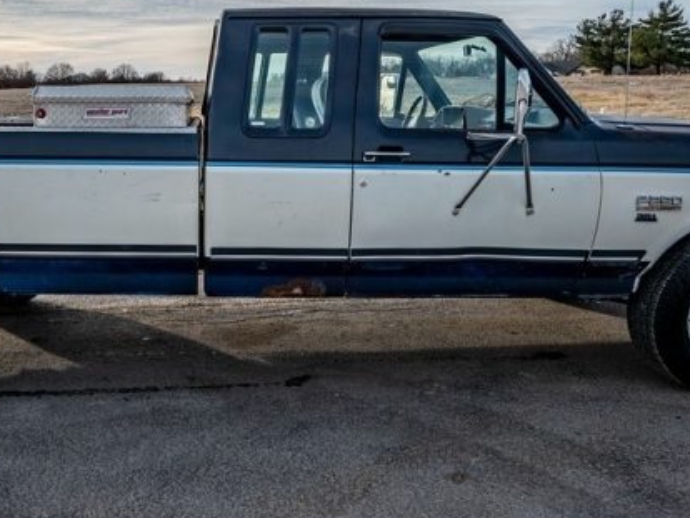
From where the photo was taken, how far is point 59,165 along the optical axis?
4.14 meters

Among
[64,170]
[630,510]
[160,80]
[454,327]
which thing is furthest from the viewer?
[454,327]

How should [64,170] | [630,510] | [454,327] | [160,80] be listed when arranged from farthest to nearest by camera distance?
[454,327]
[160,80]
[64,170]
[630,510]

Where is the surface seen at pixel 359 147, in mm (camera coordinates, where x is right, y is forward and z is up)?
(72, 4432, 598)

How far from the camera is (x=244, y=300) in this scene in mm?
6433

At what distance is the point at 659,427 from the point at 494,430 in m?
0.84

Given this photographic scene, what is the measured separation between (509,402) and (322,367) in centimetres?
108

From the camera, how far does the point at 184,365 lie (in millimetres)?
4901

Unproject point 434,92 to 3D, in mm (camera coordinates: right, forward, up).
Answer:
(492, 4676, 935)

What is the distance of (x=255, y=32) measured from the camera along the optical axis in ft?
14.6

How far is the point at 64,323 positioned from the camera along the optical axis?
18.5ft

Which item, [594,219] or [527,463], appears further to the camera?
[594,219]

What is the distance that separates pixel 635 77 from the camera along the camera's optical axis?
4429 cm

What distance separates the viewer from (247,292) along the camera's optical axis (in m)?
4.57

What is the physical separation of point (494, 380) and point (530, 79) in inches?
66.5

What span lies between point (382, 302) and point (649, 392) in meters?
2.16

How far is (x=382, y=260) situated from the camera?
4.60 m

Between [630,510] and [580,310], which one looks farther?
[580,310]

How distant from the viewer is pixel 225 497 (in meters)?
3.42

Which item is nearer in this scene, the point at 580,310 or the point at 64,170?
the point at 64,170

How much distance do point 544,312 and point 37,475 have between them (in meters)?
3.98

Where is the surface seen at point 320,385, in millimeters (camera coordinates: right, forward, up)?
(-142, 4687, -703)

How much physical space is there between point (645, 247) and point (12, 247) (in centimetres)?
347
